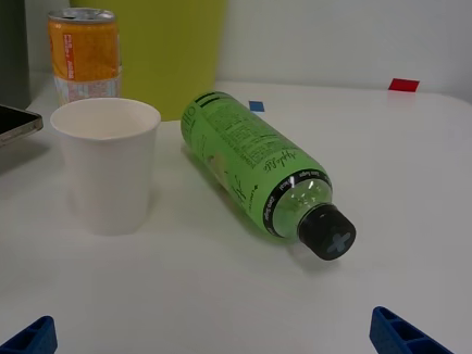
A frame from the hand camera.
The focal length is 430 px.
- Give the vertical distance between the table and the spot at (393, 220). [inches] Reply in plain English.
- Relative to the table, the height of the spot at (393, 220) is 0.0 in.
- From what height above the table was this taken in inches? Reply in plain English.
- The camera is 7.7 in above the table.
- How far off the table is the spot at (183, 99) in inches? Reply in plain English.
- Relative to the table, the height of the spot at (183, 99) is 0.9 in.
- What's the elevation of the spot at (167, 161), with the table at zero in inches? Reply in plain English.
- Relative to the table, the height of the spot at (167, 161) is 0.0 in.
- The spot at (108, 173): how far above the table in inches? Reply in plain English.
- Relative to the table, the height of the spot at (108, 173) is 2.2 in.
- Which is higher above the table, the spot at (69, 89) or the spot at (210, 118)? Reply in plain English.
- Of the spot at (69, 89) and the spot at (210, 118), the spot at (69, 89) is higher.
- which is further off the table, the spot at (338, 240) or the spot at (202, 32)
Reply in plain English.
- Of the spot at (338, 240) and the spot at (202, 32), the spot at (202, 32) is higher.
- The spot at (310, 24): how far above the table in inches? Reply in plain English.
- The spot at (310, 24) is 3.5 in above the table.
